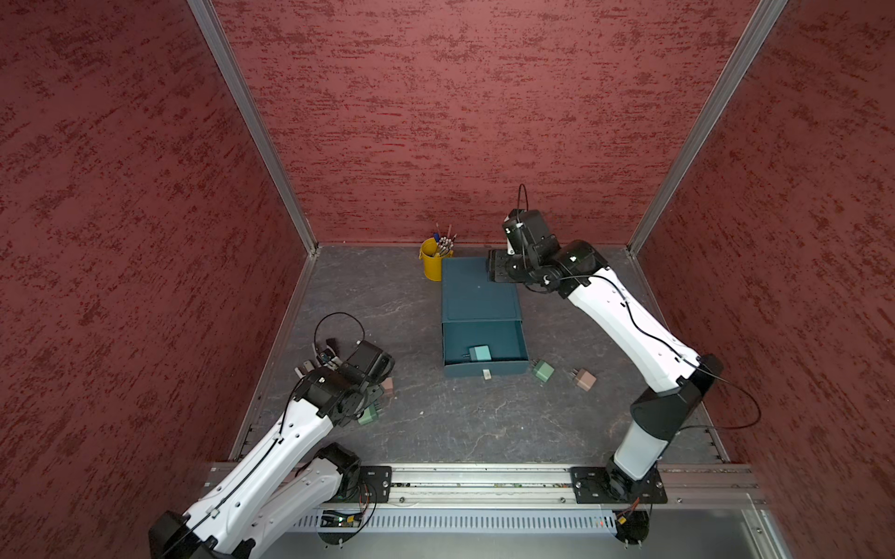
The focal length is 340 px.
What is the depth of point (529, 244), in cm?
55.6
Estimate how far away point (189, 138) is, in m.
0.706
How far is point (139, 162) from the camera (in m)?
0.593
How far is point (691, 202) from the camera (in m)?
0.981
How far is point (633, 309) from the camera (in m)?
0.474
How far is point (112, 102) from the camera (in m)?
0.547
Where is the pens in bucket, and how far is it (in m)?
(446, 244), 1.004 m
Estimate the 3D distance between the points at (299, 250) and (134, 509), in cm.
80.0
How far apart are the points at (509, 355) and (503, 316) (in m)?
0.093
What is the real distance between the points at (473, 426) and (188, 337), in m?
0.663
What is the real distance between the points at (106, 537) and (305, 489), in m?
0.314
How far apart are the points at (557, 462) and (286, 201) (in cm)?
107.7
